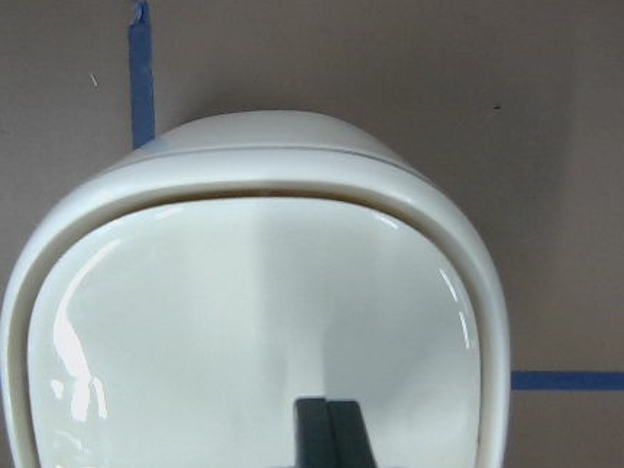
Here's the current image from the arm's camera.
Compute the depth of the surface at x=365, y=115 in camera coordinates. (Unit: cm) 28.5 cm from the camera.
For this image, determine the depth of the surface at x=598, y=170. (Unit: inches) Around 11.7 in.
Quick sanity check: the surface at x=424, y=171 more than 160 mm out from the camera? Yes
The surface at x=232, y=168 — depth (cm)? Approximately 15.4 cm.
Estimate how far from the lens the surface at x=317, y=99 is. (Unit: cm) Somewhere near 28.2 cm.
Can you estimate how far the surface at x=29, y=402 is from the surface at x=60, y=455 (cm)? It comes to 1.7 cm.
